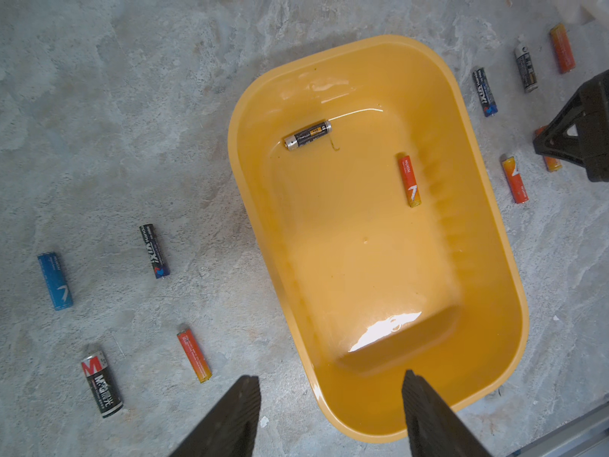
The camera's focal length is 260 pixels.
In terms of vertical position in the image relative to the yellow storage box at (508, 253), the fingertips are further down.
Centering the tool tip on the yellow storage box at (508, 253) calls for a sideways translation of 128 mm to the right.
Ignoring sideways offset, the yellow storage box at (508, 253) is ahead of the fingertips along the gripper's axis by 100 mm.
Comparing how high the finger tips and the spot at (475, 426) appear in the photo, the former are higher.
